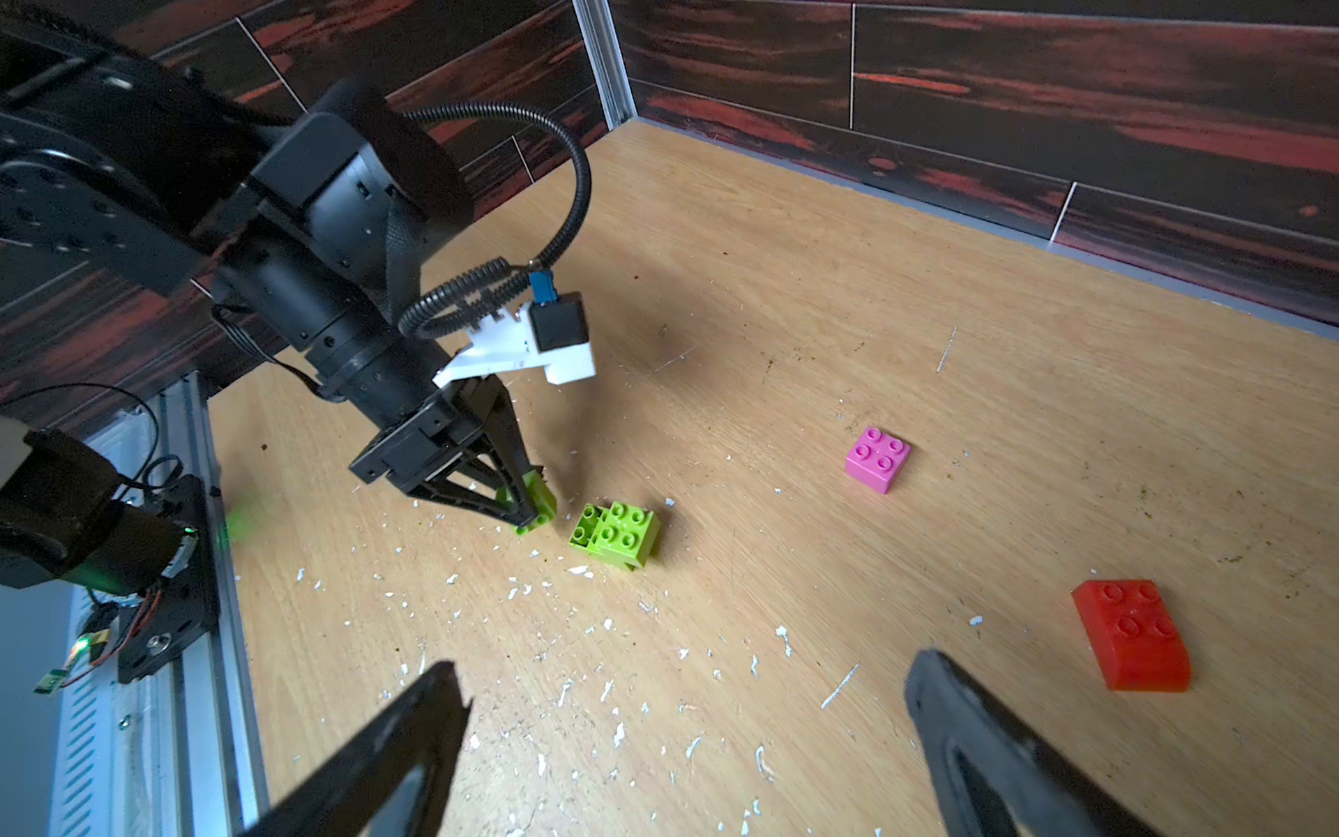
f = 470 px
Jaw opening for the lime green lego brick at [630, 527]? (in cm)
I'd say 4.1cm.
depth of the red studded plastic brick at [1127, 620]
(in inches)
Maybe 9.5in.
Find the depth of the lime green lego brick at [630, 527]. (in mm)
The lime green lego brick at [630, 527] sits about 328mm away.
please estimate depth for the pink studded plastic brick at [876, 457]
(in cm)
The pink studded plastic brick at [876, 457] sits about 32.2cm away.
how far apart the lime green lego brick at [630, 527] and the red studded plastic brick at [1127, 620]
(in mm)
roughly 278mm
